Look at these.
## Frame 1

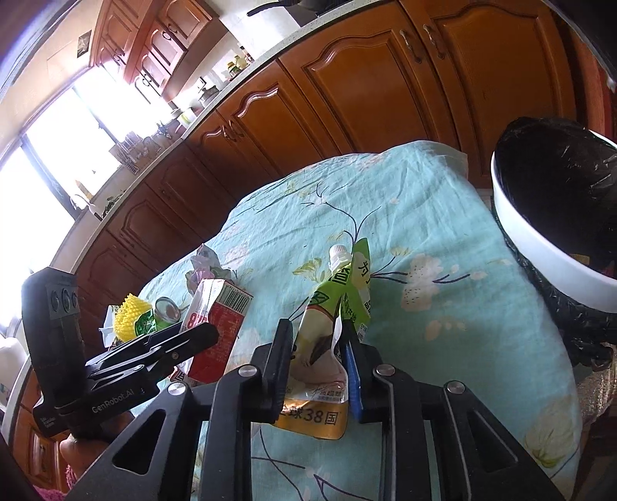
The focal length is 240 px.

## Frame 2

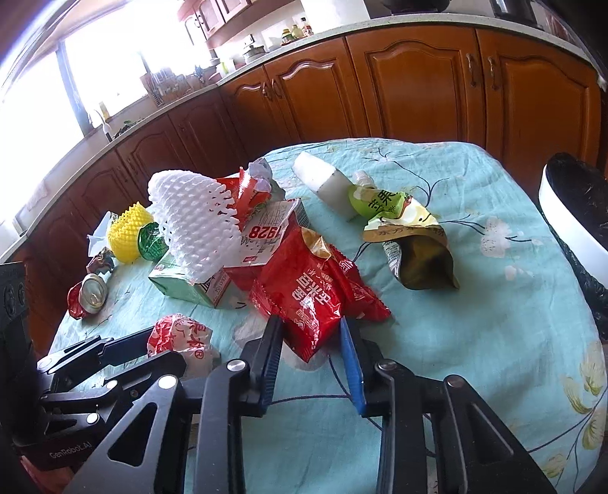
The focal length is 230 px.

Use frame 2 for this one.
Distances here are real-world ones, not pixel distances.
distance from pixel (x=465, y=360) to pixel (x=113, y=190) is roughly 142.5 centimetres
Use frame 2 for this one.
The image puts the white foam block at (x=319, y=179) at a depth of 18.5 centimetres.
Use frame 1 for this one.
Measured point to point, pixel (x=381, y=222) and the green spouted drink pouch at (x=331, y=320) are 13.4 centimetres apart.
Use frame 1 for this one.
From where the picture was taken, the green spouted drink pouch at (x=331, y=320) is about 11.7 centimetres away.
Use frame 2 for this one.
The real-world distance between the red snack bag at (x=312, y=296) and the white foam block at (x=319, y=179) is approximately 10.5 centimetres.
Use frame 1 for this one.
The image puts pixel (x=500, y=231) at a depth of 13.9 centimetres.
